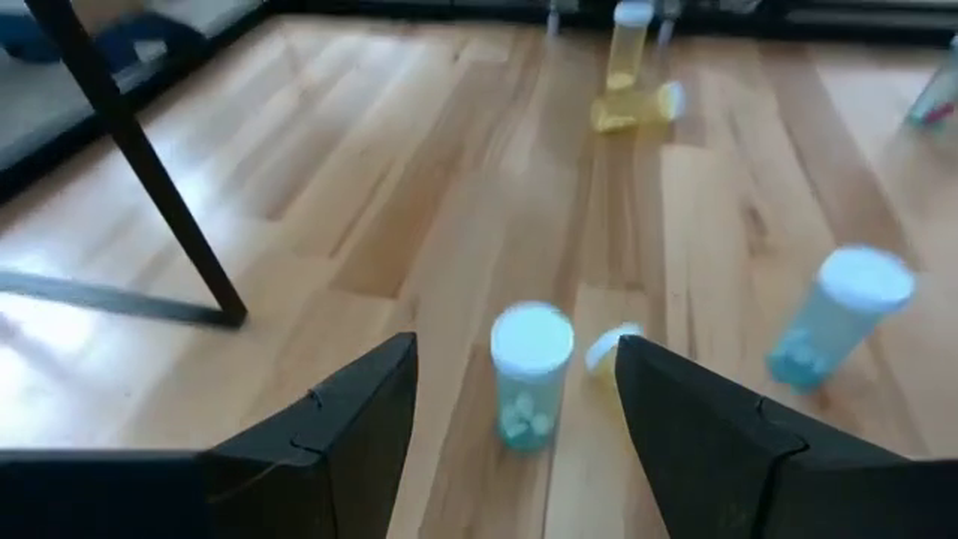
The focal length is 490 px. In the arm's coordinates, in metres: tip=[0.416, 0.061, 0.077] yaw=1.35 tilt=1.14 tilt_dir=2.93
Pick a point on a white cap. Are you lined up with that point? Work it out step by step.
White cap: at (865, 277)
Where the gripper would land if lowered straight down: (519, 505)
Gap right in the image ≈ 0.121 m
Gap up in the image ≈ 0.053 m
Image right, in the arm's axes = (cos(yaw), sin(yaw)) = (cos(1.35), sin(1.35)) = (0.219, 0.976)
Image up, in the arm's axes = (-sin(yaw), cos(yaw)) = (-0.976, 0.219)
Move = gap right × image right + gap up × image up = 0.121 × (0.219, 0.976) + 0.053 × (-0.976, 0.219) = (-0.025, 0.130) m
Goal = tip + move = (0.416, 0.061) + (-0.025, 0.130) = (0.391, 0.191) m
Length of the move = √((-0.025)² + 0.130²) = 0.132 m
Lined up (within 0.02 m)? 0.132 ≥ 0.02, so no
